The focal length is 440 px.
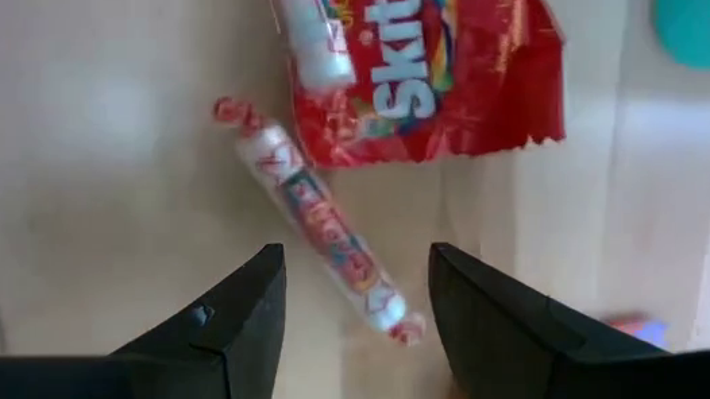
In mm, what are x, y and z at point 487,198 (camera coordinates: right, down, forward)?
(39, 0, 132)

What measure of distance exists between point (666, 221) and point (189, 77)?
157 mm

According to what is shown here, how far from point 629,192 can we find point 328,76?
109 millimetres

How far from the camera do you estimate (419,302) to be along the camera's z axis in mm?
133

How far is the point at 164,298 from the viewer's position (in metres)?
0.111

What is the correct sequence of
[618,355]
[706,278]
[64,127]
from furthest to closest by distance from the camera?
[706,278] → [64,127] → [618,355]

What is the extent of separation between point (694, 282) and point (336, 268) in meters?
0.135

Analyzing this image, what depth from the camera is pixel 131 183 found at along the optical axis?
0.340 feet

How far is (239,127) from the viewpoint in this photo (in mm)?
105

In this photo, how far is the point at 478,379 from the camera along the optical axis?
86 mm

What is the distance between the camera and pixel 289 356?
0.125m

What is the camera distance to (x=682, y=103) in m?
0.145

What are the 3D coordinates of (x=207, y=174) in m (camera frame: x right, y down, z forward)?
(-0.037, -0.006, 0.108)

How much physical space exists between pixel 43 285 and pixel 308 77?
82mm

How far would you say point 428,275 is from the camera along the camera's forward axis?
128 millimetres

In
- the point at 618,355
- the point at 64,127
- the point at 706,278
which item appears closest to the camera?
the point at 618,355

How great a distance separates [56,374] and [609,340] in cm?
6.9

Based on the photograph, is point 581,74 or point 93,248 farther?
point 581,74

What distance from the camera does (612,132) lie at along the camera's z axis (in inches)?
5.50

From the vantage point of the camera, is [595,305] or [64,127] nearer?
[64,127]

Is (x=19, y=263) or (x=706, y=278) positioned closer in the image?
(x=19, y=263)

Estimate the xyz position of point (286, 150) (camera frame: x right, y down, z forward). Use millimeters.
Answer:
(-16, -12, 102)
